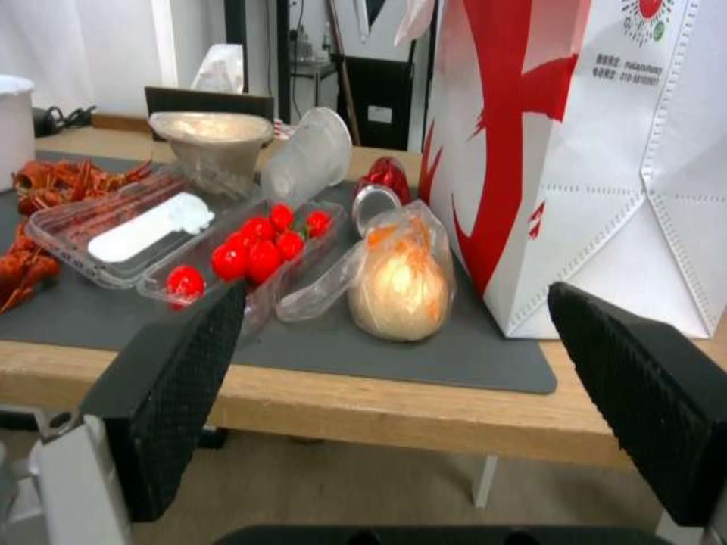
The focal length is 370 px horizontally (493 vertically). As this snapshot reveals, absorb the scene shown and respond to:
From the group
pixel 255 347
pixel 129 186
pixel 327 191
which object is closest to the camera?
pixel 255 347

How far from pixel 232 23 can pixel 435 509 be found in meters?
1.131

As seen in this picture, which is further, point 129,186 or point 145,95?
point 145,95

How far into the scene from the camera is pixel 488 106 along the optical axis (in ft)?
1.014

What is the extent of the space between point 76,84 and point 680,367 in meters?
1.079

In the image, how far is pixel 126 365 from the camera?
0.254 ft

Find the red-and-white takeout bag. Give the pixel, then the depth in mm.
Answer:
(591, 151), 253 mm

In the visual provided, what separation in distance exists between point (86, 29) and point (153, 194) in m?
0.545

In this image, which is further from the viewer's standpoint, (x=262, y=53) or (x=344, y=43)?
(x=344, y=43)

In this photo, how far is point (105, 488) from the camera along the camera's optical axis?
0.195 ft

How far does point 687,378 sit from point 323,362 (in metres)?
0.215

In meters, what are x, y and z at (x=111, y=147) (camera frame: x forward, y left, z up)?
(0.668, 0.466, 0.174)

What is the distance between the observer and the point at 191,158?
458 mm

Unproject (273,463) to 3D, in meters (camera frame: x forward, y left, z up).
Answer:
(1.139, 0.287, -0.446)

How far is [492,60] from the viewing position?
0.301 m

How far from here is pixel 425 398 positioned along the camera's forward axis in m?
0.243

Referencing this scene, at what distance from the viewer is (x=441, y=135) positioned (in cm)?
40.9

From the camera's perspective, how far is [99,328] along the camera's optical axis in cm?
27.2
